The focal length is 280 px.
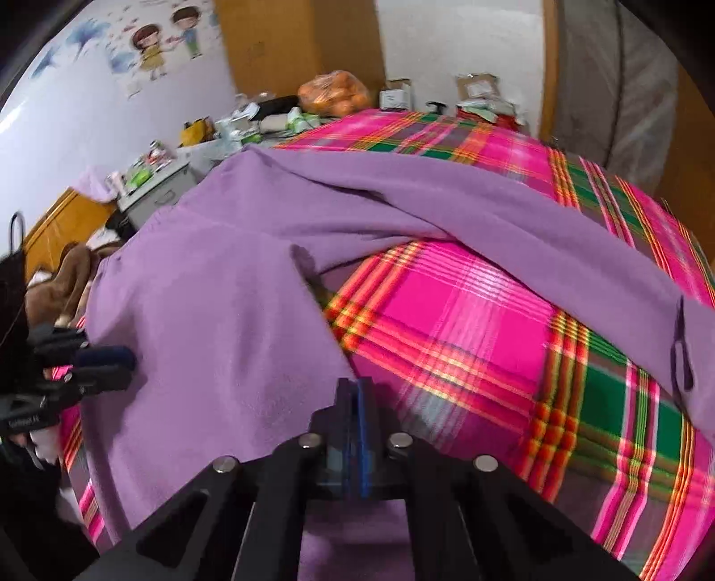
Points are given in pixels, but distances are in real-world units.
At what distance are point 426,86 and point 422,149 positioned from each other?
4.727 feet

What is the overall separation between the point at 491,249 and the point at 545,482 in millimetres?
142

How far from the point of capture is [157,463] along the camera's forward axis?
111mm

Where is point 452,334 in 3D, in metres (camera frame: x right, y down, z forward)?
(0.053, 0.011, 0.143)

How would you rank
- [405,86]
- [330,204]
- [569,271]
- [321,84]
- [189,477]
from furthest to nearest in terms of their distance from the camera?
[405,86]
[321,84]
[330,204]
[569,271]
[189,477]

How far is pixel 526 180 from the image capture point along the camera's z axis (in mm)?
238

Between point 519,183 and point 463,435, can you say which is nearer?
point 463,435

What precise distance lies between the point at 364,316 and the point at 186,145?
167.4 cm

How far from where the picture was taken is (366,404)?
10.0cm

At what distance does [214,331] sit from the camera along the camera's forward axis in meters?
0.158

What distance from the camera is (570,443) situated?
0.094 meters

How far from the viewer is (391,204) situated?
19.8cm

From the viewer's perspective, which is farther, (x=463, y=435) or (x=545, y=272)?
(x=545, y=272)

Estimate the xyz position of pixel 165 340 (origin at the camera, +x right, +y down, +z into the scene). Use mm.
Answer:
(-133, 19, 159)

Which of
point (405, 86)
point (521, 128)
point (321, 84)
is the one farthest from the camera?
point (405, 86)

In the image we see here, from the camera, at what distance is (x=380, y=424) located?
0.090m

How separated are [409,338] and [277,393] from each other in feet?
0.246

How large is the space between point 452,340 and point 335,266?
0.091m

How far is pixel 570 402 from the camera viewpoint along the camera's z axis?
106 millimetres

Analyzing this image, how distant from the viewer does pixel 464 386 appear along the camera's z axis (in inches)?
4.90

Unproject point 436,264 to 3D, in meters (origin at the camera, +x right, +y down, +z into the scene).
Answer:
(0.054, -0.032, 0.174)

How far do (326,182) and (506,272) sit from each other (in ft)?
0.591

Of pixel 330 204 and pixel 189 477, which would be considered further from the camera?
pixel 330 204
